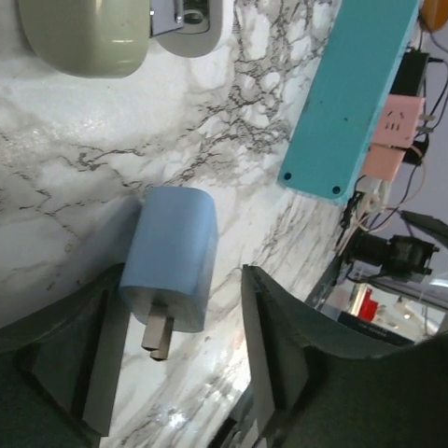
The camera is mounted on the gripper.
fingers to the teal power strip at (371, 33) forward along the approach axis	18.8 cm
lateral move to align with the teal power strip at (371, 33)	right 12.7 cm
